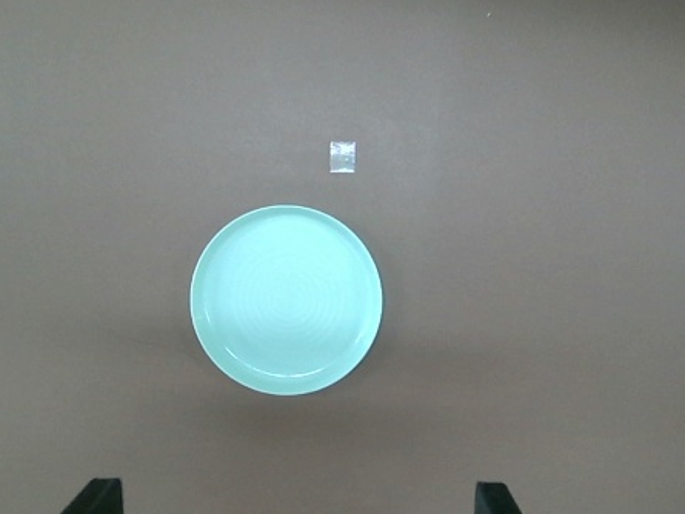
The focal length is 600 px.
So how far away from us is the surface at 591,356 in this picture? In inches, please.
23.6 inches

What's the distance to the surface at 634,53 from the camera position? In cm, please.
58.1 centimetres

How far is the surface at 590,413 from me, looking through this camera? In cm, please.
60.4 centimetres

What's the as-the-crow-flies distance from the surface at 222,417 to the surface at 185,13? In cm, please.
39.6 centimetres

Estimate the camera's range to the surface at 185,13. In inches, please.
22.4 inches

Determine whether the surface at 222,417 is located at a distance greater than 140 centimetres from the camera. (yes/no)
no

